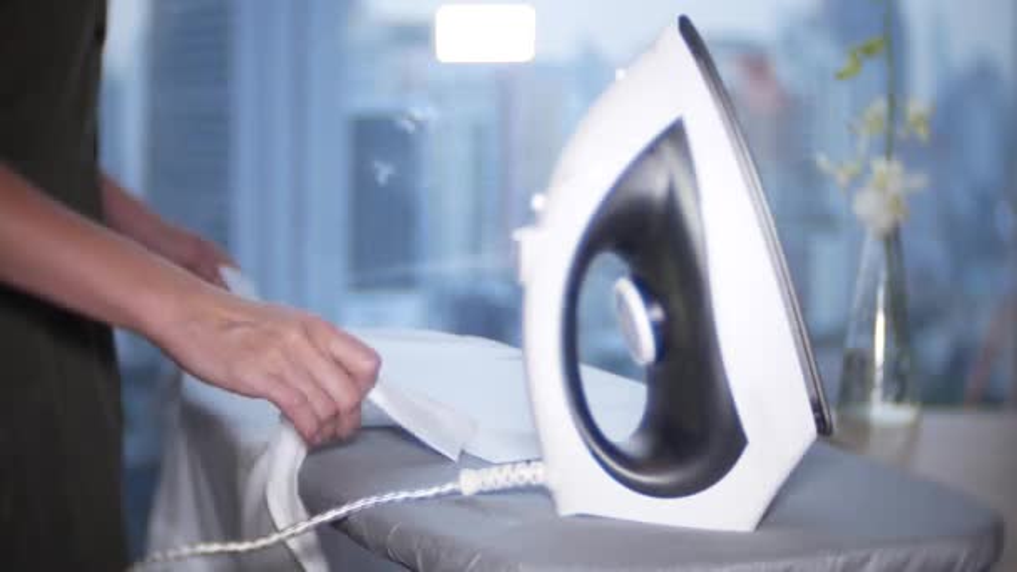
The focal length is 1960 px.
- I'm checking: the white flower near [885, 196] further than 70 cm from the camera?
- yes
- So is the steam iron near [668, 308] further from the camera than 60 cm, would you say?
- yes
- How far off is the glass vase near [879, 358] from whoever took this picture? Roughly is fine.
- roughly 174 cm
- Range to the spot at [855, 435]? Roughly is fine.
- roughly 168 cm
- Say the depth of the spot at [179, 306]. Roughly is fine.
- roughly 95 cm
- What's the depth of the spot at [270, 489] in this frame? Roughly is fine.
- roughly 107 cm
